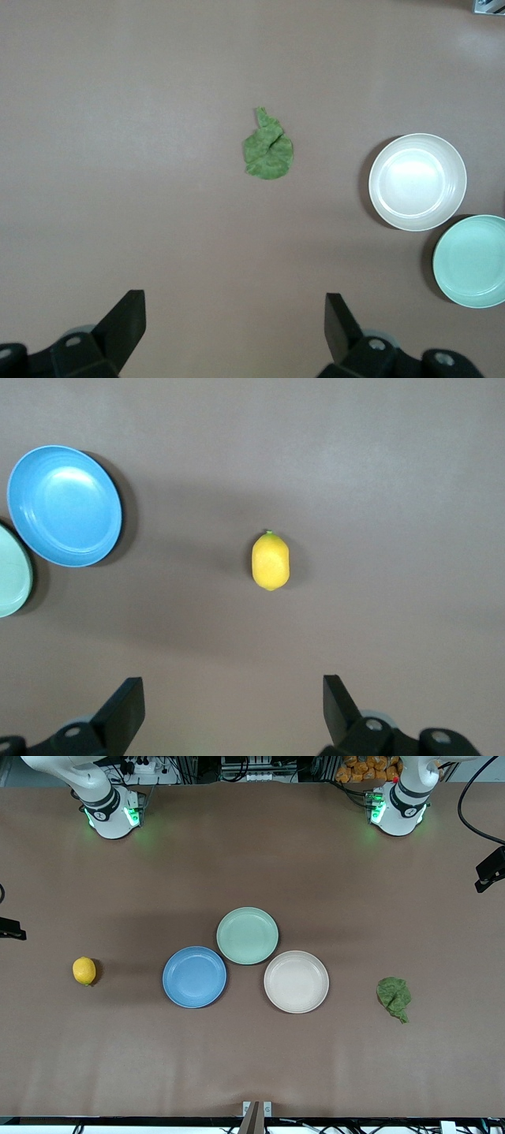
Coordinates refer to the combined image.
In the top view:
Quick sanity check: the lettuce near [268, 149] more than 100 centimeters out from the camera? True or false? False
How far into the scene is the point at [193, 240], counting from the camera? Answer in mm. 644
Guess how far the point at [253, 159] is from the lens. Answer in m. 0.627
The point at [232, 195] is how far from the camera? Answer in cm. 63.6
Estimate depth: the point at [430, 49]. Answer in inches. 24.1
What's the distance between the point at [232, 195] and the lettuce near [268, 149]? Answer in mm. 120
